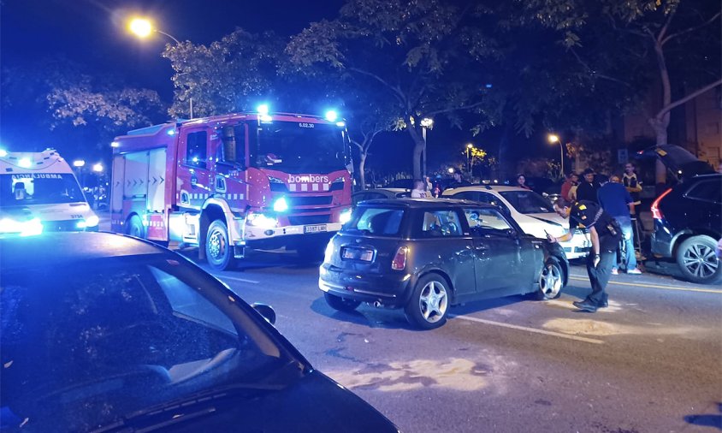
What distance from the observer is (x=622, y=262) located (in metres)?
11.2

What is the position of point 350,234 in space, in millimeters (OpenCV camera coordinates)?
(-137, 224, 7645)

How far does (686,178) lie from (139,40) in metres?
25.6

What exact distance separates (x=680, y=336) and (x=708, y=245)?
3.75 metres

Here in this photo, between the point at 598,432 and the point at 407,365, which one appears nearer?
the point at 598,432

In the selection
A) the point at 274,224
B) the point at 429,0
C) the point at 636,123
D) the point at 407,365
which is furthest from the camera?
the point at 636,123

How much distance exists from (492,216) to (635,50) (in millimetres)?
11521

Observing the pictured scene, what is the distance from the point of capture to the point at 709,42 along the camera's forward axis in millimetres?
17219

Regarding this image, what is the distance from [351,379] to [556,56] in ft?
47.3

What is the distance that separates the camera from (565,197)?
1432 centimetres

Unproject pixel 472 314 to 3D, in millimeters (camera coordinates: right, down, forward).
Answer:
(1479, 1297, 7922)

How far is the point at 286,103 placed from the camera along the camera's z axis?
20.1 m

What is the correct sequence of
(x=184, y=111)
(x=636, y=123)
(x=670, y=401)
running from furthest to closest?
(x=636, y=123) > (x=184, y=111) > (x=670, y=401)

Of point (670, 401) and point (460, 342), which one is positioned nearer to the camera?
point (670, 401)

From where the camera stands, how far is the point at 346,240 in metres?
7.57

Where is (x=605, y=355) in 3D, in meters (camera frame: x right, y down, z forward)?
(2.46, 1.40, 6.02)

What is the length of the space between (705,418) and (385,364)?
272 cm

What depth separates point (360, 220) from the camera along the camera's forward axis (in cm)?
773

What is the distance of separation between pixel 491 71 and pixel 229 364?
1691 cm

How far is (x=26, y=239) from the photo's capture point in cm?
302

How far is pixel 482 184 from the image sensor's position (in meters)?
13.1

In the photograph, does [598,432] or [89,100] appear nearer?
[598,432]

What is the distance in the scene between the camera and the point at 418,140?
19.7 metres
